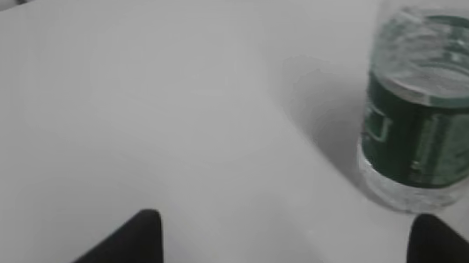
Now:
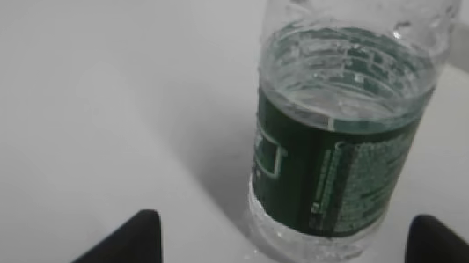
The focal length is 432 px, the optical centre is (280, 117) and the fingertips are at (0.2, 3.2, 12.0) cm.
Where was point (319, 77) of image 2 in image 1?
[421, 58]
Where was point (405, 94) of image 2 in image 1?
out of view
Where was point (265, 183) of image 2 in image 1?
[373, 145]
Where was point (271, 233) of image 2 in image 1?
[377, 184]
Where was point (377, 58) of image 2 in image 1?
out of view
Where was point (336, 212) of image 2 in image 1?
[433, 168]
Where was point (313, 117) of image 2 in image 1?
[414, 95]
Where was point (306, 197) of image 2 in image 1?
[408, 156]
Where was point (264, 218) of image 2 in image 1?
[371, 172]
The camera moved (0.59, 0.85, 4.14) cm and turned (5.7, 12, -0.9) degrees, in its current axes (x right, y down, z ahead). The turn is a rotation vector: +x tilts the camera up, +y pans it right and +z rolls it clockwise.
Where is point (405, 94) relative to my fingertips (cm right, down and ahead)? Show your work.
In image 1: out of view, so can't triangulate
Estimated depth ≈ 13.4 cm
Right of the camera = (x - centre x) × depth / focal length = (405 - 280) × 13.4 / 432 = 3.9 cm
Down from the camera = (y - centre y) × depth / focal length = (94 - 117) × 13.4 / 432 = -0.7 cm
Offset = (right, down, depth) - fingertips = (3.9, -0.7, 13.4) - (0.2, 3.2, 12.0) = (3.7, -3.9, 1.4) cm
Would the fingertips close on that exact spot? no
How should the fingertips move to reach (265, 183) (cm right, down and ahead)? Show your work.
In image 1: (373, 145)
Lens distortion: small
With the camera's turn undone = (373, 145) rotated by (-5.7, -12, 0.9) degrees = (281, 188)
Shift in x = 281 - 265 = 16 px
Pixels from centre = 281 - 280 = 1 px
Depth = (focal length × move right - pixels from centre × move ahead) / shift = (432 × 0.59 - 1 × 4.14) / 16 = (254.88 - 4.14) / 16 = 250.74 / 16 = 15.7 cm
Right of the camera = (x - centre x) × depth / focal length = (265 - 280) × 15.7 / 432 = -0.5 cm
Down from the camera = (y - centre y) × depth / focal length = (183 - 117) × 15.7 / 432 = 2.4 cm
Offset = (right, down, depth) - fingertips = (-0.5, 2.4, 15.7) - (0.2, 3.2, 12.0) = (-0.7, -0.8, 3.7) cm
Would the fingertips close on that exact spot? no
